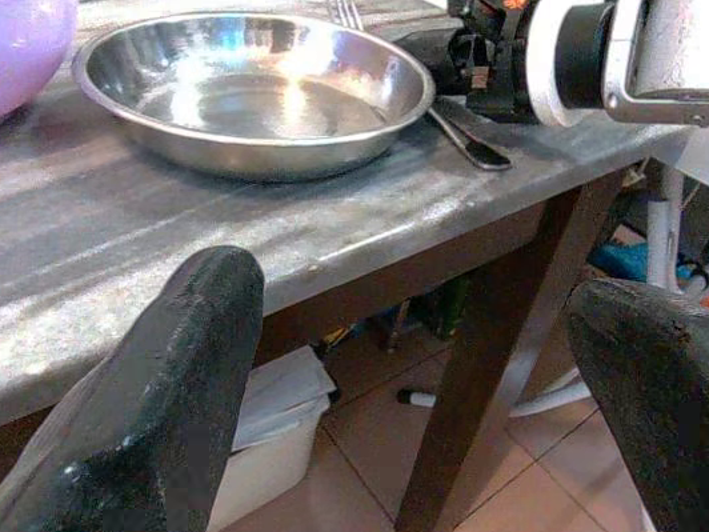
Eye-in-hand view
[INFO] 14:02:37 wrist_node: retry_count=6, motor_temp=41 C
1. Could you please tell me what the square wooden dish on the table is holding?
The dish on the table is actually round and made of shiny metal, and it looks empty.
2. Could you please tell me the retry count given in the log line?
6 retries
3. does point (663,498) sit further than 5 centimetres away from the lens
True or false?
True
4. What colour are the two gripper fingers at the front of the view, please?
Black
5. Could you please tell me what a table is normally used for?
A table is normally used as a raised flat surface for placing things on, eating or working.
